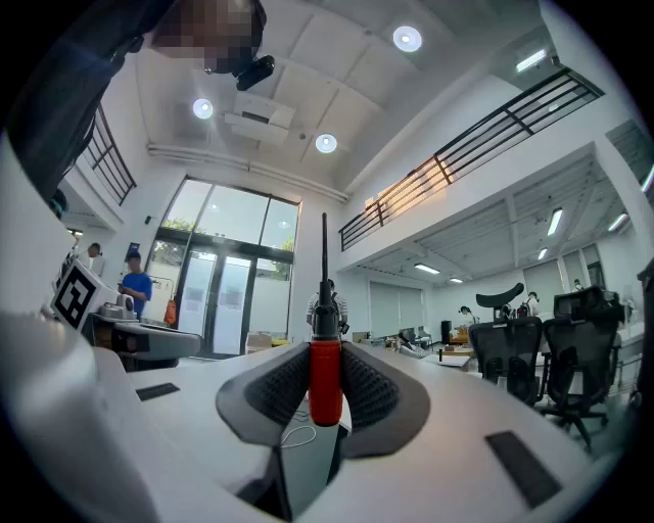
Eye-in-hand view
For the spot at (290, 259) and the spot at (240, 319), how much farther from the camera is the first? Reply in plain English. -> Relative to the spot at (240, 319), the spot at (290, 259) is further back by 0.86 meters.
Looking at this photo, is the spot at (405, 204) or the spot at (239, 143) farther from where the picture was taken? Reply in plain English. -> Of the spot at (405, 204) and the spot at (239, 143), the camera is farther from the spot at (239, 143).
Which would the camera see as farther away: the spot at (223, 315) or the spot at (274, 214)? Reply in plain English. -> Given the spot at (223, 315) and the spot at (274, 214), the farther one from the lens is the spot at (274, 214).
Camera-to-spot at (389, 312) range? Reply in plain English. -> The scene depth at the spot at (389, 312) is 5.04 meters.
